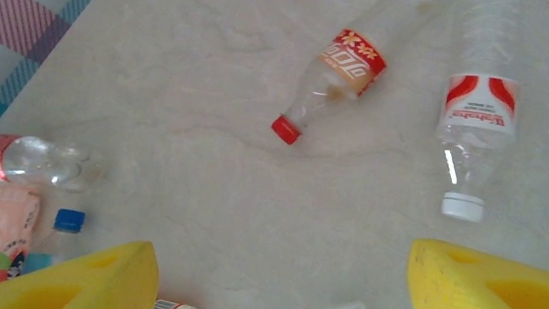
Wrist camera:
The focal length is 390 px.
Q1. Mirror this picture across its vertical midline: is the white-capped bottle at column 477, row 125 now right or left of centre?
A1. Left.

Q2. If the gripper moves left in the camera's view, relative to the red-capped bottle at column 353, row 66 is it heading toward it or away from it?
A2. Away from it.

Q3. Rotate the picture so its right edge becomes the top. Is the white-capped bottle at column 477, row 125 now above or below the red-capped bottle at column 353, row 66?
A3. Above.

